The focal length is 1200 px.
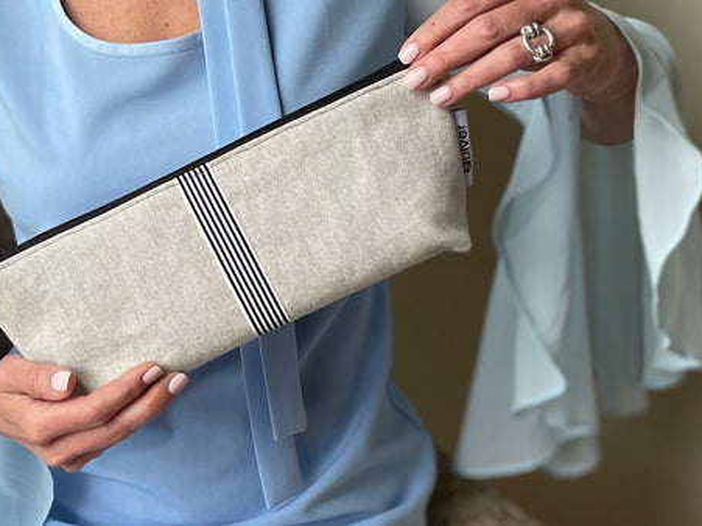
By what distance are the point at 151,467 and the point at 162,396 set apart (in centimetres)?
17

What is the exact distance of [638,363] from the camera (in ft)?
4.32

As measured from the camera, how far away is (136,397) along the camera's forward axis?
794mm

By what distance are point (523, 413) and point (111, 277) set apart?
558mm

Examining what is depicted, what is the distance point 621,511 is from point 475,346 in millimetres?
282

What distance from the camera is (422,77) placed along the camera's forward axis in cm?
78

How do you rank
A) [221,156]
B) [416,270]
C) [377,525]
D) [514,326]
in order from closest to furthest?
[221,156] < [377,525] < [514,326] < [416,270]

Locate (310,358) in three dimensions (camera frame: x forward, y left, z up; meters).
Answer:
(0.97, 0.03, -0.08)

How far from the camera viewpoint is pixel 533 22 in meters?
0.82

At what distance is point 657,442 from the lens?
1.47 metres

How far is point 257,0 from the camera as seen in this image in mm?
848

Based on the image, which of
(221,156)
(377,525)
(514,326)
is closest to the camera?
(221,156)

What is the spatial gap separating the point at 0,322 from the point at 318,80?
0.28 meters

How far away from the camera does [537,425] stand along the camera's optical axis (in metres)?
1.25

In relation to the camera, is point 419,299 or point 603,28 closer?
point 603,28

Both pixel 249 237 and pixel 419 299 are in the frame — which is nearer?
pixel 249 237

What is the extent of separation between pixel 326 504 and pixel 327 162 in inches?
12.6

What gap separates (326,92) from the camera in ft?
2.88

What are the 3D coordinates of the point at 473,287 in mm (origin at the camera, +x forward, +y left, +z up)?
(1520, -157, -31)

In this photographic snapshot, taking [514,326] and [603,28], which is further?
[514,326]

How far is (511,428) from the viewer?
126 centimetres

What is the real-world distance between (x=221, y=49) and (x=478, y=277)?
2.38 ft

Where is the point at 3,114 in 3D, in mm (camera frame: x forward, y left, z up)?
(913, 263, 113)
